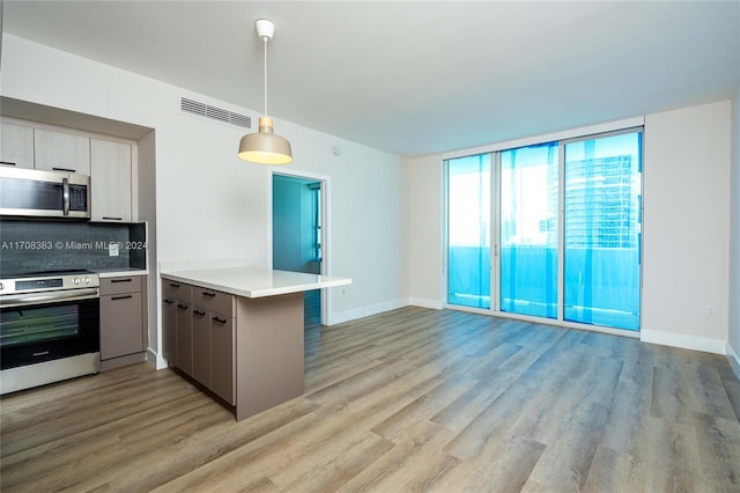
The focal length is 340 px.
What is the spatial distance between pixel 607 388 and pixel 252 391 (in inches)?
114

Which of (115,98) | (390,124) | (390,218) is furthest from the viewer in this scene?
(390,218)

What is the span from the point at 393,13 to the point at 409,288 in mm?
4829

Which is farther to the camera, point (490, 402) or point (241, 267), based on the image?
point (241, 267)

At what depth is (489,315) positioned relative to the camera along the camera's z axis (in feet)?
17.9

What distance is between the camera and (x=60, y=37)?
2557 mm

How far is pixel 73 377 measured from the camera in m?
2.97

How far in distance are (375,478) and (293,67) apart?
311 cm

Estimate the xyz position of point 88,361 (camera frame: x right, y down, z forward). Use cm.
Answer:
(-250, 102, 303)

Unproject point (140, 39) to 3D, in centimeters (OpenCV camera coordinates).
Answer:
(-174, -156, 258)

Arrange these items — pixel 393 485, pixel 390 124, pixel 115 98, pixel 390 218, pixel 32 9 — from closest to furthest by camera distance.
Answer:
1. pixel 393 485
2. pixel 32 9
3. pixel 115 98
4. pixel 390 124
5. pixel 390 218

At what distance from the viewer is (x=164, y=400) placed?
2643mm

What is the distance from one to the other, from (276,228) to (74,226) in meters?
4.59

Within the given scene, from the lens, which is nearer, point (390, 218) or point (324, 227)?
point (324, 227)

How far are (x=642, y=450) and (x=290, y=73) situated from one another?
3794 mm

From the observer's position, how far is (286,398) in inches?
104

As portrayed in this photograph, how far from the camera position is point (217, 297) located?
2480mm

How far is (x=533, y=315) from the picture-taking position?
5109 mm

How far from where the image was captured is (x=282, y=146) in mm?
2295

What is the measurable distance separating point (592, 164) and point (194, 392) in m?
5.28

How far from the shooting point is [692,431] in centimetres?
225

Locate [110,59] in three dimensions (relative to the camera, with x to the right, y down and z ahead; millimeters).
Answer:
(-2177, -1566, 2857)

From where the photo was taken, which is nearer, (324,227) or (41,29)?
(41,29)
